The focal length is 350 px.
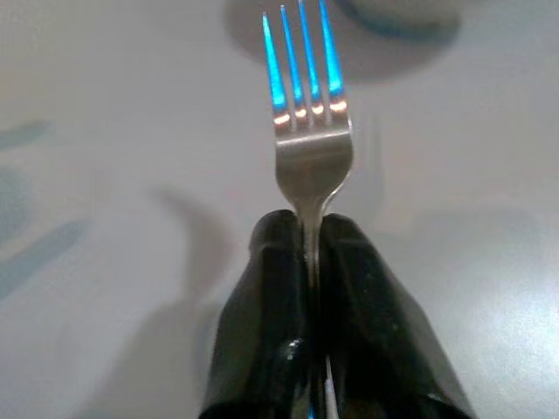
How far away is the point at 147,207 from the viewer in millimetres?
177

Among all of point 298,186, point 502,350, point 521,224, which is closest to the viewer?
point 298,186

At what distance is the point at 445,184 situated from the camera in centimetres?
17.8

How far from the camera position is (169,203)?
0.582 feet

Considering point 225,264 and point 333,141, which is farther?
point 225,264

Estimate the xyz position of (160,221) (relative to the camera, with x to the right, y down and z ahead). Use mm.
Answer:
(-58, 7, 172)

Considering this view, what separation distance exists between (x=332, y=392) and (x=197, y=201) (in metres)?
0.12

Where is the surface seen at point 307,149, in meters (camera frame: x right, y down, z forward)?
(0.009, -0.018, 0.111)

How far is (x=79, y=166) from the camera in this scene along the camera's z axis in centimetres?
19.1

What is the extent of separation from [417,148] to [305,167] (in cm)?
10.9

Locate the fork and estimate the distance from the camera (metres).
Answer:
[307,132], 0.113 metres

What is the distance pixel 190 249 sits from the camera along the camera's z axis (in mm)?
164

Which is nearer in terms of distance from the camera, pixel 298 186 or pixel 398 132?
pixel 298 186

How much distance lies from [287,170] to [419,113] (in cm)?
13.3

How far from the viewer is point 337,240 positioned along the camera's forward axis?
0.08 meters

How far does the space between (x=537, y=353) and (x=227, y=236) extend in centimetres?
13.3

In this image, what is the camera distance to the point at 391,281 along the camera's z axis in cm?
6.8

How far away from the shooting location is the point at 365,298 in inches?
2.50
